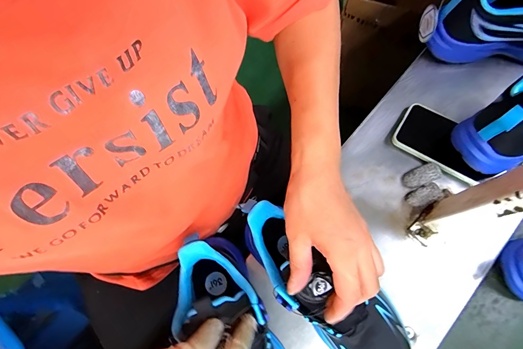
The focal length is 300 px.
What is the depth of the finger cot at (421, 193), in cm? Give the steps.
Edge pixels: (407, 203), (441, 188)
True size: about 5.0 cm
Size in the image = sqrt((441 - 407)^2 + (203 - 188)^2) = 37 px
Depth = focal length * true size / size in the image = 300 * 5.0 / 37 = 40.5 cm
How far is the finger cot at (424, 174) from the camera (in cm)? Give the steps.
Edge pixels: (401, 184), (440, 168)
True size: about 5.7 cm
Size in the image = sqrt((440 - 401)^2 + (184 - 168)^2) = 42 px
Depth = focal length * true size / size in the image = 300 * 5.7 / 42 = 40.7 cm
